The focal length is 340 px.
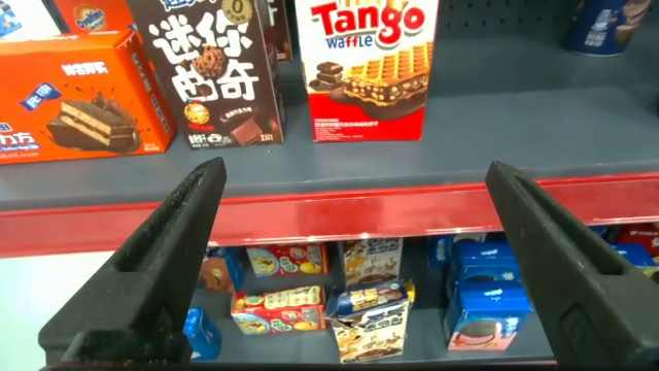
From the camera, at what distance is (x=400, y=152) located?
0.983 ft

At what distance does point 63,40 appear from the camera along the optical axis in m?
0.259

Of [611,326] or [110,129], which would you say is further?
[110,129]

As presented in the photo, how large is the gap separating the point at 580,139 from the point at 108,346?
364 mm

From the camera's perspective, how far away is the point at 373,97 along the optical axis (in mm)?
280

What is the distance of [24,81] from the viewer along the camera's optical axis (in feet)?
0.876

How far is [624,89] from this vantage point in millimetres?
363

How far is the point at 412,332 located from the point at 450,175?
0.411m

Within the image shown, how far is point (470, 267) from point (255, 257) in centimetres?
36.0

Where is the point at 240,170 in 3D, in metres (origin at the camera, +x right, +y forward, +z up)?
(-0.077, 0.291, 0.017)

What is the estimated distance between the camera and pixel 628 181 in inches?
10.81

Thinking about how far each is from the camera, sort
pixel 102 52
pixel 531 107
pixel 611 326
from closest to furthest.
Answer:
pixel 611 326 < pixel 102 52 < pixel 531 107

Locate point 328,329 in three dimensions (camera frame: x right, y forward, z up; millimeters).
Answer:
(-4, 592, -241)

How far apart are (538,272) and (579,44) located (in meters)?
0.444

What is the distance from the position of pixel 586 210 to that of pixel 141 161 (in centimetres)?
38.4

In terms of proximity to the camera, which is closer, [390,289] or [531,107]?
[531,107]

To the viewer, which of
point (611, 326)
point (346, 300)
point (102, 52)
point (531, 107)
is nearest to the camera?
point (611, 326)

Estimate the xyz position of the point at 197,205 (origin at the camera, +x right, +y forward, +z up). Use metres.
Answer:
(-0.040, 0.101, -0.005)

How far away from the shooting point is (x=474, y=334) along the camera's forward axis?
20.69 inches

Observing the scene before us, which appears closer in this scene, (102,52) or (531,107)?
(102,52)

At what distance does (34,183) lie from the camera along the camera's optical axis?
0.294 metres

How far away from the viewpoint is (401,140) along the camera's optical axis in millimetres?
311

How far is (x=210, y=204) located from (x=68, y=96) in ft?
0.833
